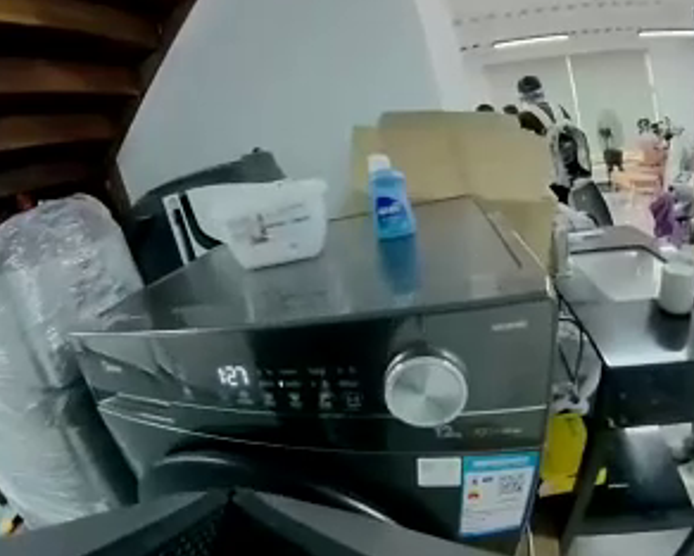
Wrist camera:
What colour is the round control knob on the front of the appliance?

The round control knob is silver.

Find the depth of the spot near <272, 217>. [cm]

49.4 cm

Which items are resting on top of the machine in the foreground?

A white plastic container, a bottle and cardboard

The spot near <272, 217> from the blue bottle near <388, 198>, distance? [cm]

16.3 cm

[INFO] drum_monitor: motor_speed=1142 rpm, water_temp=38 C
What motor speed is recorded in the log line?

1142 rpm

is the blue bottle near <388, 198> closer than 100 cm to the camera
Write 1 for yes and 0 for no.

1

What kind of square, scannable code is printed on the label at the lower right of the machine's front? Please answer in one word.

QR

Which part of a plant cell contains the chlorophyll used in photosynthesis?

The chloroplast

